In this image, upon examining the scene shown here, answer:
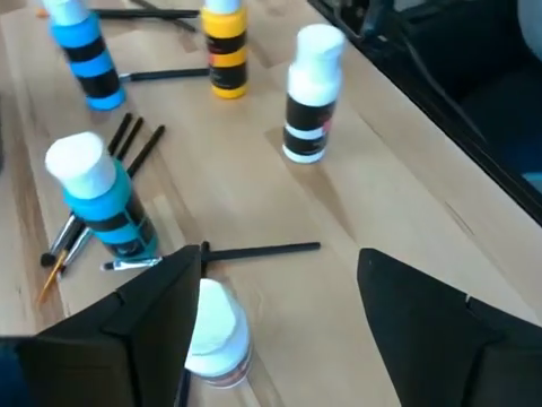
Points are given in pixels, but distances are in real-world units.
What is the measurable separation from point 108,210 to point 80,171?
31 mm

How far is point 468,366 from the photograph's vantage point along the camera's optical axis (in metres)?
0.063

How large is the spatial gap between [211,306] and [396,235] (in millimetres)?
166

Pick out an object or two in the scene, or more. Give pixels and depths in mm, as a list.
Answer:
- black-and-white bottle [311,95]: 229 mm
- yellow bottle [225,49]: 278 mm
- white-capped bottle [215,340]: 122 mm
- teal-banded bottle [101,192]: 176 mm

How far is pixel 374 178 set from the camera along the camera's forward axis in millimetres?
280

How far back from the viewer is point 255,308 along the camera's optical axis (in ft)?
0.739

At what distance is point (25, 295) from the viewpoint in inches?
8.83

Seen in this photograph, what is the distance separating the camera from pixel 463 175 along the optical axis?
28.3cm

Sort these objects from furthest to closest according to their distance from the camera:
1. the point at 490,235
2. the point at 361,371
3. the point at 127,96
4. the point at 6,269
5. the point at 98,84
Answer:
1. the point at 127,96
2. the point at 98,84
3. the point at 490,235
4. the point at 6,269
5. the point at 361,371

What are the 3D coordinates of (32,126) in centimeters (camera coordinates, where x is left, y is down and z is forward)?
(20.6, -6.7, 30.1)

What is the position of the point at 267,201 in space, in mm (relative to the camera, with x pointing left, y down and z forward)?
(3, -1, 266)

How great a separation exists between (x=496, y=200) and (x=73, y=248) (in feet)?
0.982

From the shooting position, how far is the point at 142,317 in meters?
0.064

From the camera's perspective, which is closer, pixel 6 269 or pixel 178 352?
pixel 178 352

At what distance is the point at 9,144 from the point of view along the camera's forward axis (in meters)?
0.289

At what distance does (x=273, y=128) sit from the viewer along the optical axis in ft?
0.998

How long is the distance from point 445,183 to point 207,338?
8.89 inches

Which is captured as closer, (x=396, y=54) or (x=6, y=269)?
(x=6, y=269)
